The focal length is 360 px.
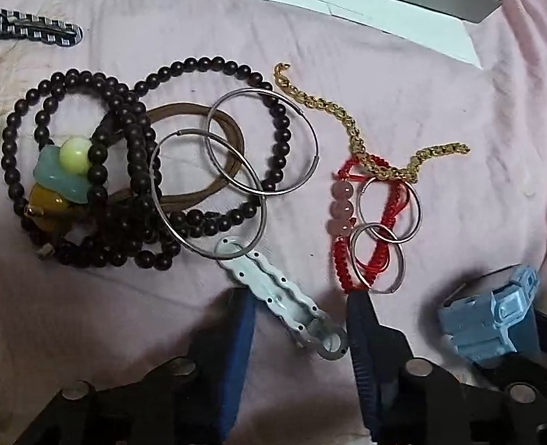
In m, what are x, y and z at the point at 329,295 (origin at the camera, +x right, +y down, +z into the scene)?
(0.020, 0.026, 0.126)

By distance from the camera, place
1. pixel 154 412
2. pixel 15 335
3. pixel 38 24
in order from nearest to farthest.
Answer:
pixel 154 412 < pixel 15 335 < pixel 38 24

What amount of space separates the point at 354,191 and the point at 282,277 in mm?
50

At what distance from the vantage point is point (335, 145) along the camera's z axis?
14.8 centimetres

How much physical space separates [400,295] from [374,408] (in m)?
0.076

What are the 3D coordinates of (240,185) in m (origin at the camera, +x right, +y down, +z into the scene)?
(-0.012, -0.013, 0.125)

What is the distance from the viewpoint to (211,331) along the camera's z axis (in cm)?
9.8

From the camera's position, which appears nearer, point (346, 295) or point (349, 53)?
point (346, 295)

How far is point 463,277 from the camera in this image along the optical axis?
5.88 inches

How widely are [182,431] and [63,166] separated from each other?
7.4 cm

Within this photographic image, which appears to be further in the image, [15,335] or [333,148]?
[333,148]

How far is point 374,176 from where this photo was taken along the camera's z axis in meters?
0.149

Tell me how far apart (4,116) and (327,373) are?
0.490 feet

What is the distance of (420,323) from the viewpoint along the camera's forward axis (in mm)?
135

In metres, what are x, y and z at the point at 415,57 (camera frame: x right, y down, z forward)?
(0.085, -0.100, 0.188)

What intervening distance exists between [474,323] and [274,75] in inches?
5.22

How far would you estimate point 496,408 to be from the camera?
59 millimetres

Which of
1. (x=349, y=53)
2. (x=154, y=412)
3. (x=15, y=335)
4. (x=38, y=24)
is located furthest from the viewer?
(x=349, y=53)

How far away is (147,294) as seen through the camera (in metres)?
0.104

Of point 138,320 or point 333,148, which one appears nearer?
point 138,320

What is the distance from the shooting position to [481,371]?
0.128m

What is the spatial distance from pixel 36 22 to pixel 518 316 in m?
0.233

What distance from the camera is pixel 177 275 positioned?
11.1 centimetres
